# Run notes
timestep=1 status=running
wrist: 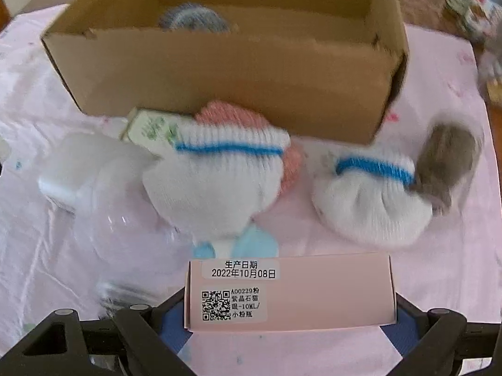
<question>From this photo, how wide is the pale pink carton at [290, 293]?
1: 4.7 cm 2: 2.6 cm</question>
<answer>2: 2.6 cm</answer>
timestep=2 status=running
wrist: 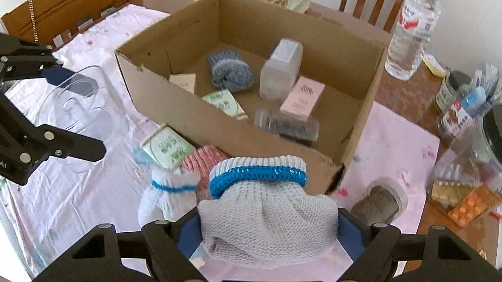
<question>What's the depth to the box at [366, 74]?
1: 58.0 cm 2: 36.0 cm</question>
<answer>2: 36.0 cm</answer>
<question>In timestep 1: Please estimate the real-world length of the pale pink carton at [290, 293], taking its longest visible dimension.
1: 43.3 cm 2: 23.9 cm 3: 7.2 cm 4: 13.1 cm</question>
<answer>3: 7.2 cm</answer>
